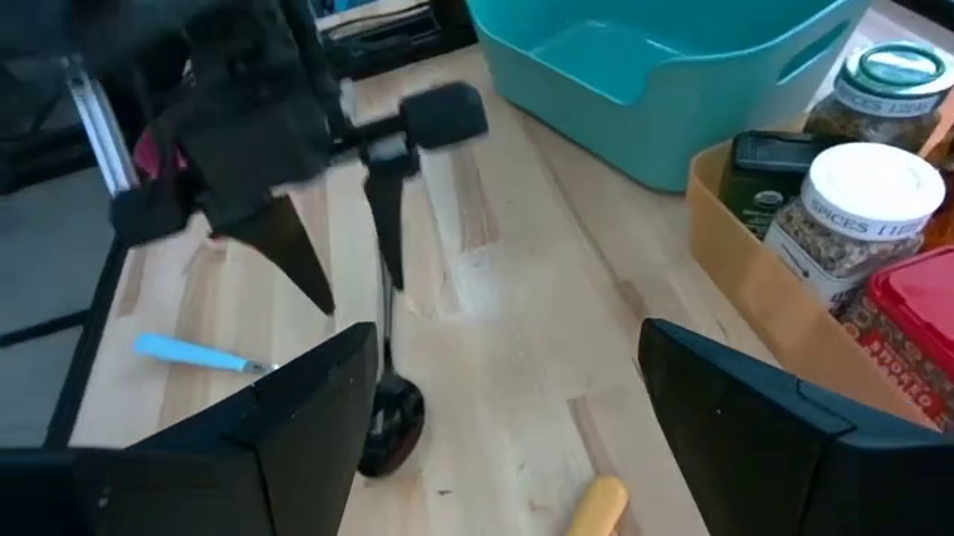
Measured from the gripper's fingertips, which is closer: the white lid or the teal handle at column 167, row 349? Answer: The white lid
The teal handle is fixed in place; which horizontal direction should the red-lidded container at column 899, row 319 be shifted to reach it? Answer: Left
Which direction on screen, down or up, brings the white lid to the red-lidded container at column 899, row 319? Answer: Down
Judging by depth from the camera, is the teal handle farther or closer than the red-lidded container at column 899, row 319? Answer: Farther
